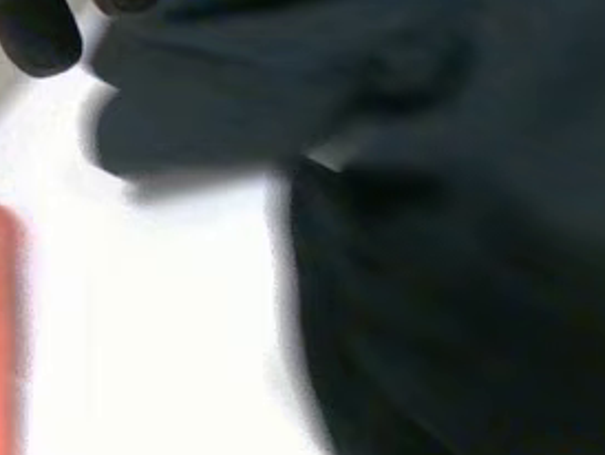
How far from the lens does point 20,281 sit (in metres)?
0.519

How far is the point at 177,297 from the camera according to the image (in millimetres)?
399

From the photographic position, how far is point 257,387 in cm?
32.1

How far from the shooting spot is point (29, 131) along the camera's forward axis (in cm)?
72.5

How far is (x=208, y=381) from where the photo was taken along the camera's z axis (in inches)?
13.52

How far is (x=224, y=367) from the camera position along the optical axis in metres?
0.343

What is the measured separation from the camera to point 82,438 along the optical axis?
1.240 ft

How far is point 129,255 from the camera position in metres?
0.458
